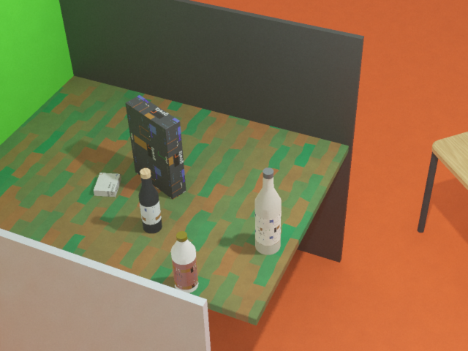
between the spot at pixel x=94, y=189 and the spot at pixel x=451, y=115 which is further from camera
The spot at pixel x=451, y=115

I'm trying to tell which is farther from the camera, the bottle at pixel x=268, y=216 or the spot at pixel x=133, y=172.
The spot at pixel x=133, y=172

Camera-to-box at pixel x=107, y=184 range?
2.52 metres

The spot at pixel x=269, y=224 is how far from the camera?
2.22 metres

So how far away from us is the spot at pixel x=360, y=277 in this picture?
3.02 metres

